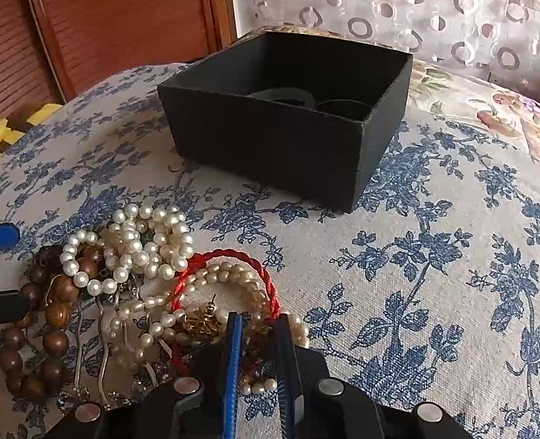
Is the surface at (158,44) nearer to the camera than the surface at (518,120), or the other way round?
surface at (518,120)
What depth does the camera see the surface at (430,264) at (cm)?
14.4
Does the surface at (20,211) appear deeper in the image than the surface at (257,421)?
yes
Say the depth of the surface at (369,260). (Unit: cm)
14.9
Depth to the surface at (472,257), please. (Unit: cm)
14.4
